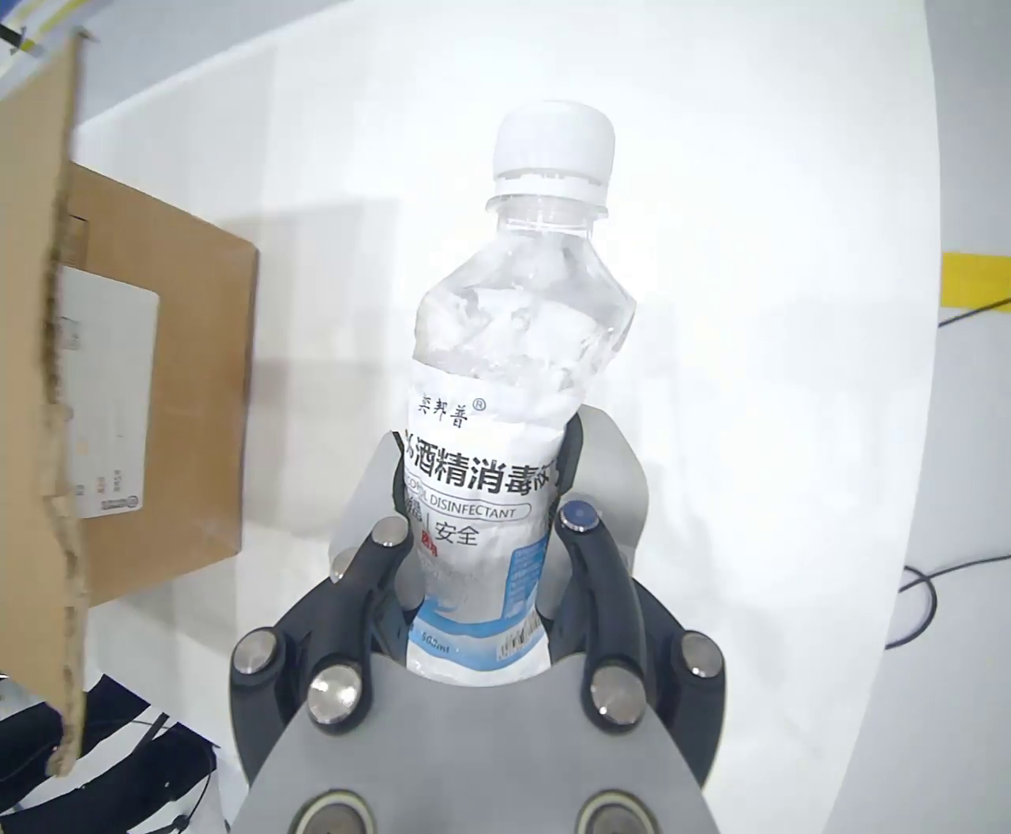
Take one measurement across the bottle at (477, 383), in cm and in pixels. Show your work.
Physical size: about 4.4 cm
Edges: (412, 367), (577, 408)
Size in pixels = sqrt((577 - 412)^2 + (408 - 367)^2) = 170 px
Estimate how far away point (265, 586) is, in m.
0.296
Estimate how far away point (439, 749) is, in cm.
5.6
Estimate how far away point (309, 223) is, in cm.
26.2
